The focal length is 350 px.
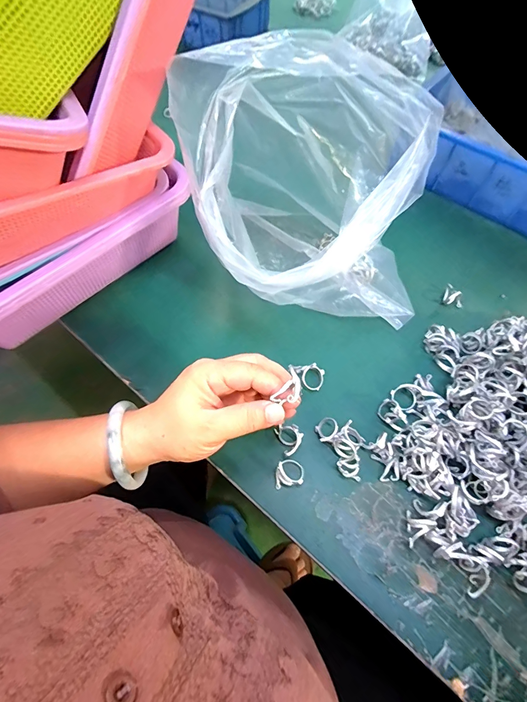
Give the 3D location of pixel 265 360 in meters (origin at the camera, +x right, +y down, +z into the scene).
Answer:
(0.002, 0.007, 0.273)

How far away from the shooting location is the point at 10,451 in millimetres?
256

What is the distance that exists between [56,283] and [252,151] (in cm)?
24.7

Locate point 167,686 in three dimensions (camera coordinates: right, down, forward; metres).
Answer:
(-0.044, 0.153, 0.159)

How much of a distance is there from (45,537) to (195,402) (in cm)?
11.0

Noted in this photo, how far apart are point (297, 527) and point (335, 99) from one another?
0.39 meters

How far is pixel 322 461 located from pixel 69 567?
0.22 meters

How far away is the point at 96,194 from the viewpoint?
0.33 metres

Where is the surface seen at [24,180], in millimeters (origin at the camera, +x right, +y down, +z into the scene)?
(-187, -133, 273)

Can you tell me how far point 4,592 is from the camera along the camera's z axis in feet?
0.52

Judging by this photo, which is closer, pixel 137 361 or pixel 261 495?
pixel 261 495

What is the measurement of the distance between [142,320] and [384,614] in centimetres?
36.6

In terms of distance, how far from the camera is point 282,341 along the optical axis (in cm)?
39.6

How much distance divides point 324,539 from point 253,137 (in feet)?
1.29

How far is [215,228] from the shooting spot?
0.31 metres

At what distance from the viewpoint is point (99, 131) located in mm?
303

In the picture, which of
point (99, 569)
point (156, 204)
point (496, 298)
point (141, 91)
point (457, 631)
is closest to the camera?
point (99, 569)

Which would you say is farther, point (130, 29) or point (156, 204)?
point (156, 204)

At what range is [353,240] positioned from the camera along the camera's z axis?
0.963ft

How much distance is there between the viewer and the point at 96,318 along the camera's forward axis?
41.5 centimetres

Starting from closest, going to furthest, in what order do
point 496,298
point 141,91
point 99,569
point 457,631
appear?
point 99,569 → point 457,631 → point 141,91 → point 496,298

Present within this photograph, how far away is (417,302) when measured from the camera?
0.42 metres

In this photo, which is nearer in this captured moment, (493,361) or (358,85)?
(358,85)
